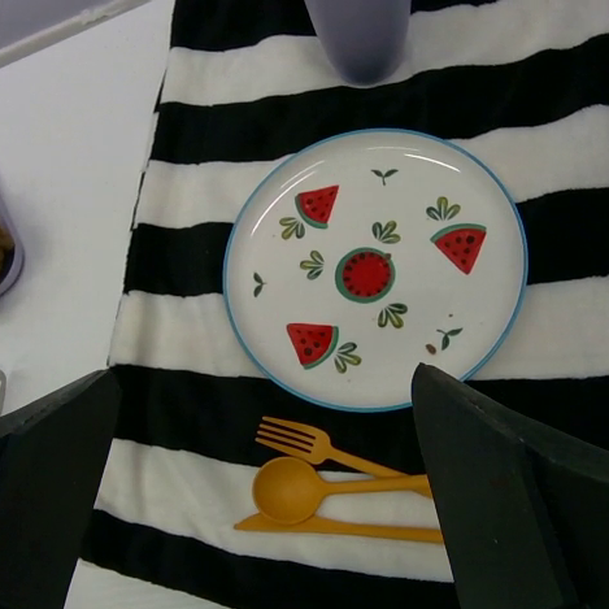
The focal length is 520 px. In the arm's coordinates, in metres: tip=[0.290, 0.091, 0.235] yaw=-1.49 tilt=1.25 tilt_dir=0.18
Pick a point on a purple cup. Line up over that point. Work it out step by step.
Purple cup: pixel (361, 33)
Where the gripper would land: (364, 448)
Error right in the image ≈ 0.028 m
Error up in the image ≈ 0.271 m
Image right, in the arm's axes = (cos(yaw), sin(yaw)) = (cos(-1.49), sin(-1.49)) = (0.081, -0.997)
Image up, in the arm's axes = (-sin(yaw), cos(yaw)) = (0.997, 0.081)
Move = error right × image right + error up × image up = 0.028 × (0.081, -0.997) + 0.271 × (0.997, 0.081) = (0.272, -0.006) m
Goal = tip + move = (0.290, 0.091) + (0.272, -0.006) = (0.562, 0.085) m
Length of the move = √(0.272² + (-0.006)²) = 0.272 m
Already lined up (within 0.02 m)? 0.272 ≥ 0.02, so no
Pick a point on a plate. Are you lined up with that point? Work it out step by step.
Plate: pixel (375, 260)
Where the gripper would land: (364, 448)
Error right in the image ≈ 0.017 m
Error up in the image ≈ 0.127 m
Image right, in the arm's axes = (cos(yaw), sin(yaw)) = (cos(-1.49), sin(-1.49)) = (0.081, -0.997)
Image up, in the arm's axes = (-sin(yaw), cos(yaw)) = (0.997, 0.081)
Move = error right × image right + error up × image up = 0.017 × (0.081, -0.997) + 0.127 × (0.997, 0.081) = (0.128, -0.007) m
Goal = tip + move = (0.290, 0.091) + (0.128, -0.007) = (0.418, 0.084) m
Length of the move = √(0.128² + (-0.007)²) = 0.128 m
Lined up (within 0.02 m)? 0.128 ≥ 0.02, so no
